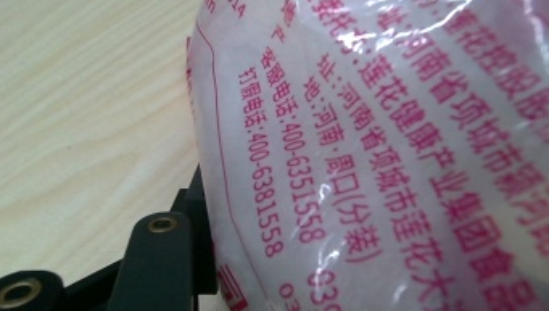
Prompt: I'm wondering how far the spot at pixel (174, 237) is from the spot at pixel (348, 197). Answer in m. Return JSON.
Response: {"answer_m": 0.038}

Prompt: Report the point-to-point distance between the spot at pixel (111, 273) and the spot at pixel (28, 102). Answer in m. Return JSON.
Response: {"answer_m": 0.136}

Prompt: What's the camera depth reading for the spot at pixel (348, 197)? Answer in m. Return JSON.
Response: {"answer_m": 0.066}

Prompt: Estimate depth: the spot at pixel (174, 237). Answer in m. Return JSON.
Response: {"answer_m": 0.075}

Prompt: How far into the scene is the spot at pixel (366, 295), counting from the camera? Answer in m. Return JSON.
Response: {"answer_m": 0.057}

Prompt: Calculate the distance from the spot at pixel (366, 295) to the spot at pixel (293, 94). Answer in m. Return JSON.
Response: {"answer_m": 0.048}

